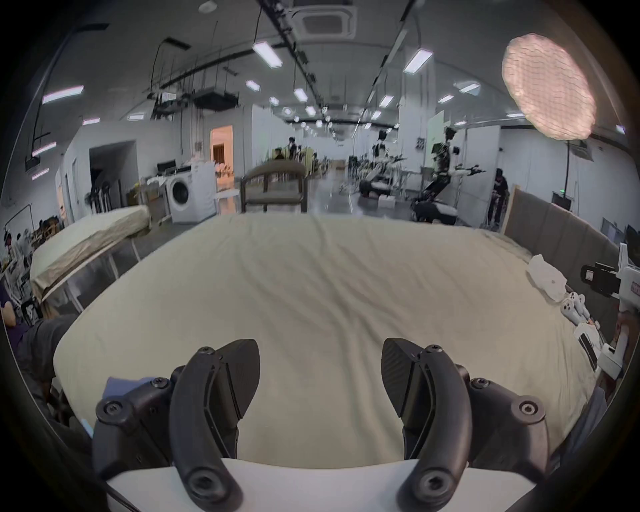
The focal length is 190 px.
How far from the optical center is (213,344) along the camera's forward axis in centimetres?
29.9

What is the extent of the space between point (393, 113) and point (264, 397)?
8.523 metres

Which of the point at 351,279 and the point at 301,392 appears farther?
the point at 351,279

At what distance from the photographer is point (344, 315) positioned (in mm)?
385

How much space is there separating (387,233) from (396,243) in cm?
10.9

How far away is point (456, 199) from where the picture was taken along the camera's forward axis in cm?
290.5

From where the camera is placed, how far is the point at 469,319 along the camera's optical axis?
1.152ft

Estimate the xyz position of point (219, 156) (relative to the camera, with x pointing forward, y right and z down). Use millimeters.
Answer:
(6159, -4028, -4003)

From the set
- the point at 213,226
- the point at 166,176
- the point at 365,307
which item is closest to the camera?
the point at 365,307

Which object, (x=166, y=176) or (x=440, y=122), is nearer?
(x=166, y=176)

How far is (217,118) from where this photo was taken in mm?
5348

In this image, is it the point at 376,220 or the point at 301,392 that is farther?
the point at 376,220

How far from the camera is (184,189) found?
2.100 meters

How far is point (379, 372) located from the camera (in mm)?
268

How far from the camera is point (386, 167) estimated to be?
366.7cm

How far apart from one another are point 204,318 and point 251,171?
1.653 meters

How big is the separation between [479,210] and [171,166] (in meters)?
8.843

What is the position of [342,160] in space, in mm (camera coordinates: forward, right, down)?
(6642, 868, -3709)

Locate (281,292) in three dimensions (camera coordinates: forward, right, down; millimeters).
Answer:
(446, -93, 87)

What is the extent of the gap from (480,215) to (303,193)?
2.762 m

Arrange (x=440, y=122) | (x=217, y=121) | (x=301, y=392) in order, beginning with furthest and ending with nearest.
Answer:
(x=217, y=121), (x=440, y=122), (x=301, y=392)

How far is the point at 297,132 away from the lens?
21.904ft

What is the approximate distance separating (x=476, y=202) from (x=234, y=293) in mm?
3491
